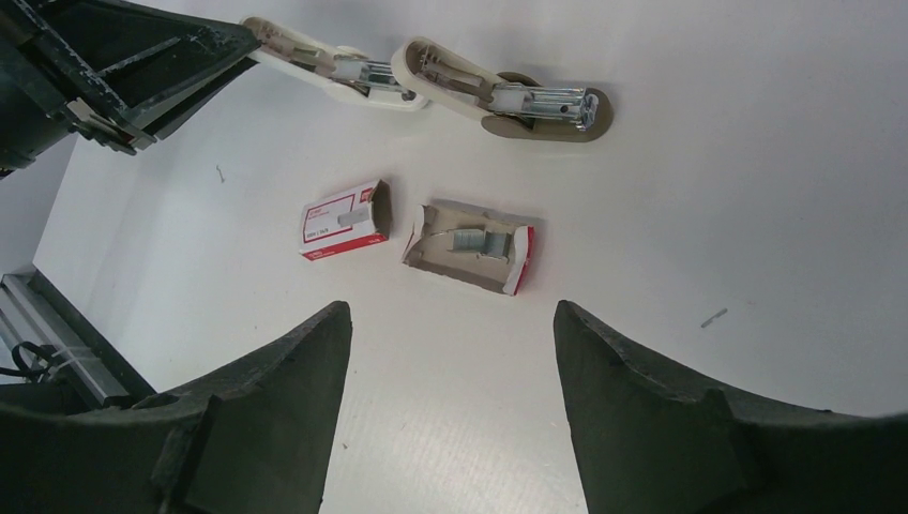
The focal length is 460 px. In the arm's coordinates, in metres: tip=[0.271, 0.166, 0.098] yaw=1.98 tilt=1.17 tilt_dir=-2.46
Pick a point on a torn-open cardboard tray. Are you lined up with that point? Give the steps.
Torn-open cardboard tray: at (449, 251)
Going straight down, the gripper lands at: (554, 324)
Error right in the image ≈ -0.061 m
Error up in the image ≈ 0.044 m
Image right, in the arm's axes = (cos(yaw), sin(yaw)) = (cos(1.98), sin(1.98)) = (-0.398, 0.917)
Image up, in the arm's axes = (-sin(yaw), cos(yaw)) = (-0.917, -0.398)
Move = error right × image right + error up × image up = -0.061 × (-0.398, 0.917) + 0.044 × (-0.917, -0.398) = (-0.016, -0.073) m
Goal = tip + move = (0.271, 0.166) + (-0.016, -0.073) = (0.255, 0.093) m
Distance to move = √((-0.016)² + (-0.073)²) = 0.075 m
Lined up (within 0.02 m)? 0.075 ≥ 0.02, so no
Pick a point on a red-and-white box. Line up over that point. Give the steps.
Red-and-white box: at (345, 224)
Going straight down, the gripper lands at: (554, 324)
Error right in the image ≈ -0.127 m
Error up in the image ≈ 0.066 m
Image right, in the arm's axes = (cos(yaw), sin(yaw)) = (cos(1.98), sin(1.98)) = (-0.398, 0.917)
Image up, in the arm's axes = (-sin(yaw), cos(yaw)) = (-0.917, -0.398)
Move = error right × image right + error up × image up = -0.127 × (-0.398, 0.917) + 0.066 × (-0.917, -0.398) = (-0.010, -0.143) m
Goal = tip + move = (0.271, 0.166) + (-0.010, -0.143) = (0.261, 0.023) m
Distance to move = √((-0.010)² + (-0.143)²) = 0.143 m
Lined up before the move (within 0.02 m)? 0.143 ≥ 0.02, so no
